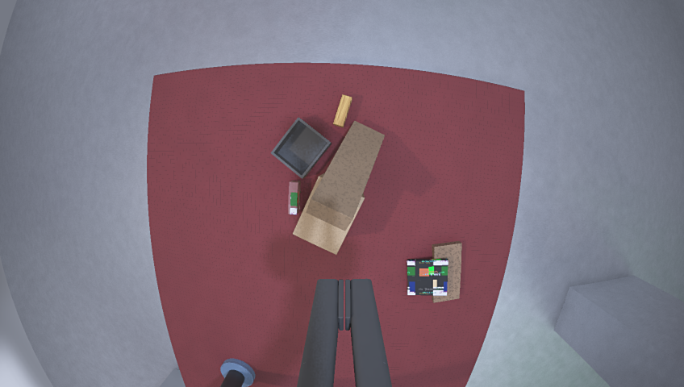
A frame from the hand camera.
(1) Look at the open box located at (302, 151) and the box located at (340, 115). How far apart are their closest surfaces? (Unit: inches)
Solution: about 1.1 inches
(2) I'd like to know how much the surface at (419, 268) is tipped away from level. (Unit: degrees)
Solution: about 17 degrees
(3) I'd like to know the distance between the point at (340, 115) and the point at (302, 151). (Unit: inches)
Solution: about 3.7 inches
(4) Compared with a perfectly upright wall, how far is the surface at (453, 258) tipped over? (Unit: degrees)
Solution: about 90 degrees
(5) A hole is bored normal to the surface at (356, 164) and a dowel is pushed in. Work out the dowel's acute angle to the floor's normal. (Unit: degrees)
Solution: about 48 degrees
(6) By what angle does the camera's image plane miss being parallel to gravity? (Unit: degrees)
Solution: about 82 degrees
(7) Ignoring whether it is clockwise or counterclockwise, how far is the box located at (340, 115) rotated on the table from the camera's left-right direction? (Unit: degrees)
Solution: about 73 degrees
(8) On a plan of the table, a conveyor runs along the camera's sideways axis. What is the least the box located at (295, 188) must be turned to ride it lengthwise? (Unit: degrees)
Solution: about 86 degrees
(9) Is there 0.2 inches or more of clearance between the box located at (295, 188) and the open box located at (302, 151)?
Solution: yes
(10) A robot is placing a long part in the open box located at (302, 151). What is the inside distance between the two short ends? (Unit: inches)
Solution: about 2.8 inches
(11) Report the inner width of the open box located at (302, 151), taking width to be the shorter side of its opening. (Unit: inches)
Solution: about 2.5 inches
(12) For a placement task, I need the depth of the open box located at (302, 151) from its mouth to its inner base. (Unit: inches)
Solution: about 1.0 inches
